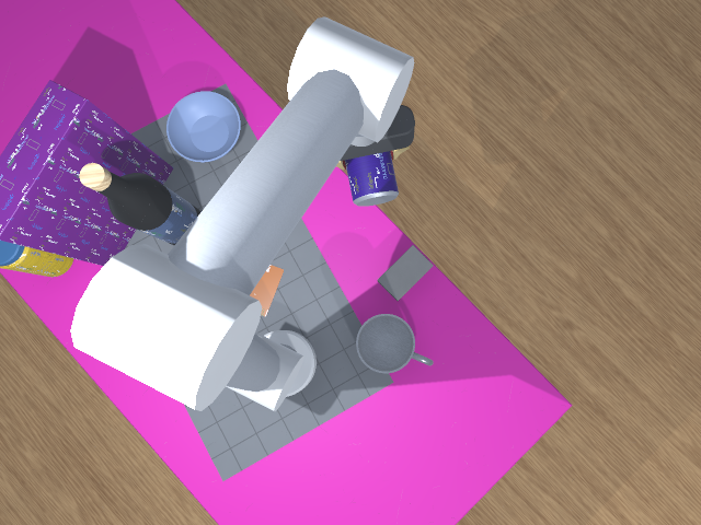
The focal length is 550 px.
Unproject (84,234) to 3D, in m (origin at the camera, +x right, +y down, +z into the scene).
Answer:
(-0.395, -0.042, 0.846)

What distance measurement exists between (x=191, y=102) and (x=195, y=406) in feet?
2.445

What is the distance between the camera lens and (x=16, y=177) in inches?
27.50

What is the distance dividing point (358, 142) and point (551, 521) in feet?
4.616

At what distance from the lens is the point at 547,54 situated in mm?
1746

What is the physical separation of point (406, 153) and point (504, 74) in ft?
1.347

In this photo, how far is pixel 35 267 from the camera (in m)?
0.892

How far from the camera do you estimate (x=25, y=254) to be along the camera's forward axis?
2.798ft

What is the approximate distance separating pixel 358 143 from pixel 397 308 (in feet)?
1.239

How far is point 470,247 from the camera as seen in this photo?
1679mm

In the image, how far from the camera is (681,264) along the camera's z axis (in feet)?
5.348

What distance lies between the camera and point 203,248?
377 millimetres

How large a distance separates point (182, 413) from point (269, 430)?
0.149 meters

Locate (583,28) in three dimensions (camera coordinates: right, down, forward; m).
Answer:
(0.759, -0.762, 1.750)

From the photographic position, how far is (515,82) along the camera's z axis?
174.0 cm

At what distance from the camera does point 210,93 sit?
3.158 ft

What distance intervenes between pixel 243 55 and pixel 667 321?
5.149ft

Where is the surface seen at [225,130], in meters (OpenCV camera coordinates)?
(-0.220, -0.234, 0.987)
